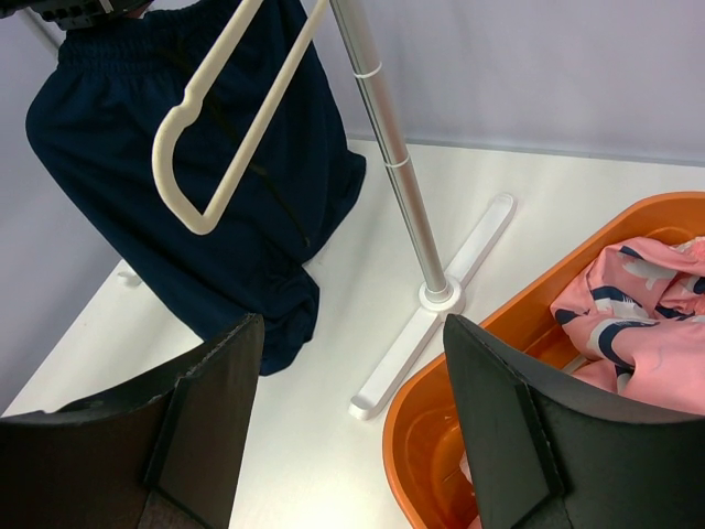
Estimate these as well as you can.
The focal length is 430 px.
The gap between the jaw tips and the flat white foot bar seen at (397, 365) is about 0.39 meters.
